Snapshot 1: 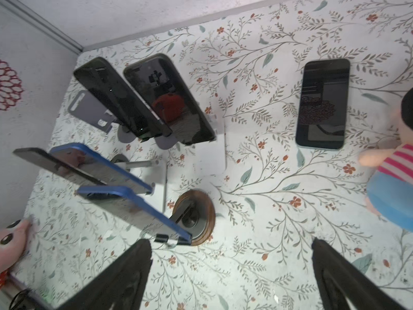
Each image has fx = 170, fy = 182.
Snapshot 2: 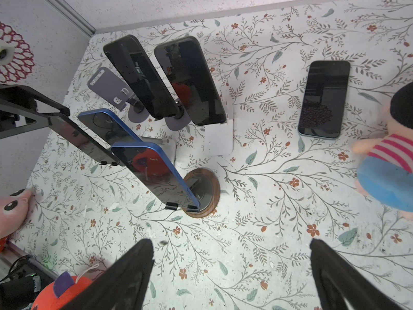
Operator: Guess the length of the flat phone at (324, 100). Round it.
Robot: ~15 cm
